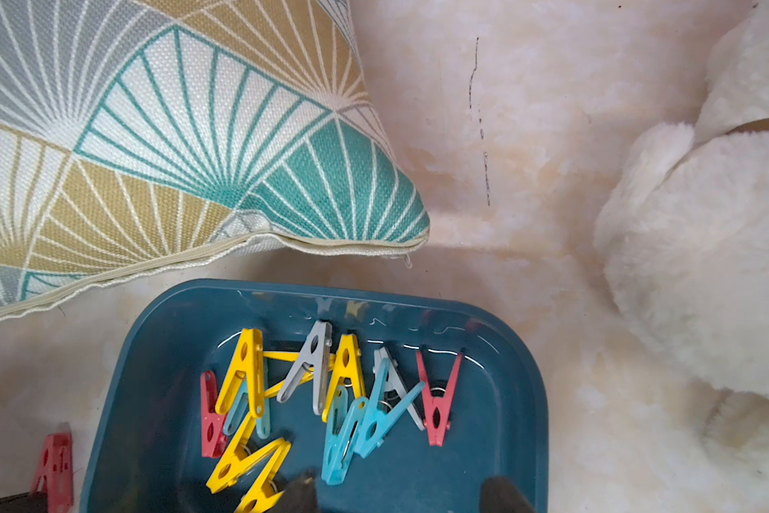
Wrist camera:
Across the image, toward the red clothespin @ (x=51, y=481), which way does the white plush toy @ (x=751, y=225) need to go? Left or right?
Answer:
left
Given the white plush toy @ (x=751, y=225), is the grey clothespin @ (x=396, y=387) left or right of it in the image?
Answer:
left
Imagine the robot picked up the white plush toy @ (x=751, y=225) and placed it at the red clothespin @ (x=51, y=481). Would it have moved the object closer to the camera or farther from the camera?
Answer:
farther
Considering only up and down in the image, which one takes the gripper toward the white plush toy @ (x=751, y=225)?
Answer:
up
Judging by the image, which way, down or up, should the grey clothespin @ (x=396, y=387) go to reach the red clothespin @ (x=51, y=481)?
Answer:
down
